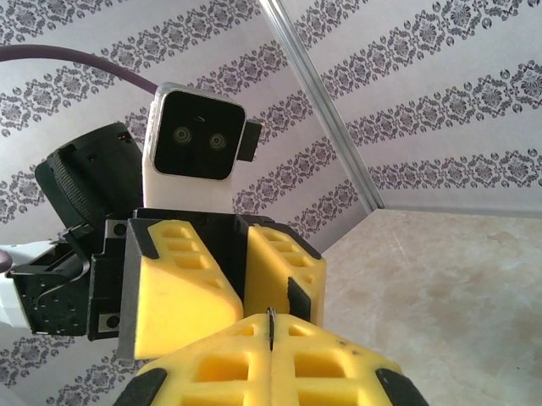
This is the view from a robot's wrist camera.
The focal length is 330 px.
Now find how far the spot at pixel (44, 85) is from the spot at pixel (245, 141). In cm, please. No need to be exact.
66
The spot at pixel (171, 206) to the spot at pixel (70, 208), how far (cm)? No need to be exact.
10
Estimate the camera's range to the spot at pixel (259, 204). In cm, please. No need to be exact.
82
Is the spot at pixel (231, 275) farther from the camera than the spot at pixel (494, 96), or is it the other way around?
spot at pixel (494, 96)
